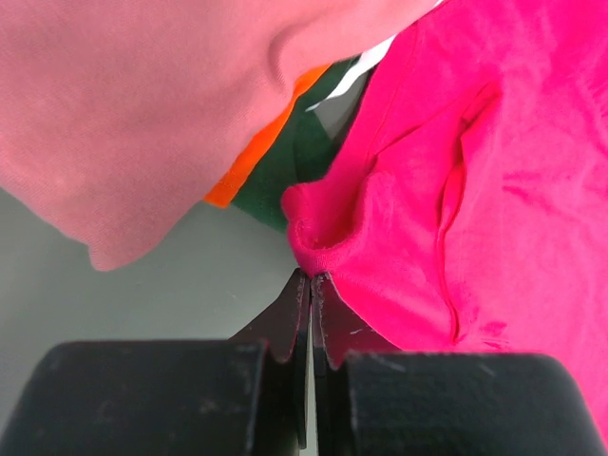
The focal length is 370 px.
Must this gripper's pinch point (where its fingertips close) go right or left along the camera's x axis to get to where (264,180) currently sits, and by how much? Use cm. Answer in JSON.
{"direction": "left", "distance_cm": 2.5}

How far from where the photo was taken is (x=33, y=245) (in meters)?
0.17

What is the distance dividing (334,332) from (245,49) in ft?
0.32

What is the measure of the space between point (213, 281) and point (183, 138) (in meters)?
0.11

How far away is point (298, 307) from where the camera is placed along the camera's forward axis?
0.10 meters

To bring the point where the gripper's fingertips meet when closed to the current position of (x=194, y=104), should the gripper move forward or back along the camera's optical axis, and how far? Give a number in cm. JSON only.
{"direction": "back", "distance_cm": 3.1}

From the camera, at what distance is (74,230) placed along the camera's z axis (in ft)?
0.35

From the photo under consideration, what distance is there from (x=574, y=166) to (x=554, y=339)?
0.518 feet

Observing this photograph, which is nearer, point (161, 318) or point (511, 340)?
point (161, 318)

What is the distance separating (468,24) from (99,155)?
24.5 cm

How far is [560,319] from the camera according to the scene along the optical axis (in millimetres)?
338

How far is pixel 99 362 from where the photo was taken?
0.110 ft

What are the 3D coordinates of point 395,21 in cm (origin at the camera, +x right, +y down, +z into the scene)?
(3.3, -7.9, 14.1)

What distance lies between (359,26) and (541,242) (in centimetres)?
26.5

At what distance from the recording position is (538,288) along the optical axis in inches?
12.50

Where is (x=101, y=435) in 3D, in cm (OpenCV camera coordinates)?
(-1.7, 1.7, 3.0)

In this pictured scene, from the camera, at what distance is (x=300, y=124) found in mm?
206

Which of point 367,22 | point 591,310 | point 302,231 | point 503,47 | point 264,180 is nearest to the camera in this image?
point 367,22

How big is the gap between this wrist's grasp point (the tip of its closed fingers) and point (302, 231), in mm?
34

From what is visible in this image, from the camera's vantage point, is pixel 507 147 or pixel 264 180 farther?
pixel 507 147

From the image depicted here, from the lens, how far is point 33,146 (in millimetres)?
95

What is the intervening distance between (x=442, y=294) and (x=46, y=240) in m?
0.24

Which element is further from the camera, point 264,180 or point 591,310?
point 591,310

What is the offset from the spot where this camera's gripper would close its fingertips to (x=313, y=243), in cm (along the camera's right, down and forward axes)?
(0.2, -1.2, 3.0)

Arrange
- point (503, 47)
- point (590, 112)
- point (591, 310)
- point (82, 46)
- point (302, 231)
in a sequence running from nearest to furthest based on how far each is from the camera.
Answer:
point (82, 46), point (302, 231), point (503, 47), point (590, 112), point (591, 310)

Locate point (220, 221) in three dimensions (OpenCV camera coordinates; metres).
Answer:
(-0.049, -0.004, 0.206)

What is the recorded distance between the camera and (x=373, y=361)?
0.108 feet
